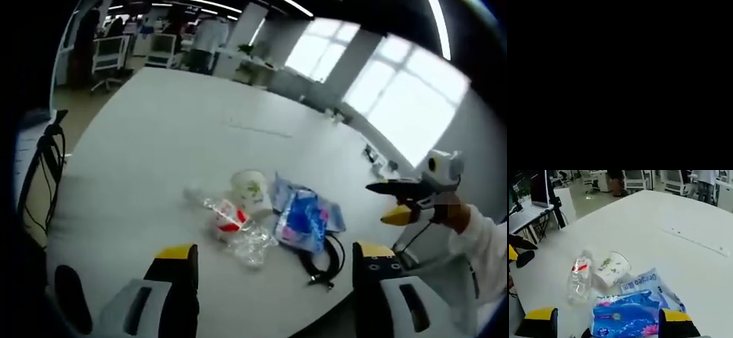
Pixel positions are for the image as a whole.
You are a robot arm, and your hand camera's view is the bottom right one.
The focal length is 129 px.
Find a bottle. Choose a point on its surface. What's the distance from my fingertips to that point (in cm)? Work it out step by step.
Where the fingertips would meet: pixel (617, 305), depth ~ 12.8 cm
Bottle: pixel (579, 280), depth ~ 30.4 cm
Ahead = object depth - fingertip depth = 30.4 - 12.8 = 17.6 cm
Right of the fingertips ~ -7.6 cm
Down from the fingertips ~ 1.1 cm
Distance = sqrt(ahead**2 + right**2 + down**2) = sqrt(17.6**2 + (-7.6)**2 + 1.1**2) = 19.2 cm
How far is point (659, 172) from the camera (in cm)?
437.3
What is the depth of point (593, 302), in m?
0.306
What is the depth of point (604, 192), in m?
4.198
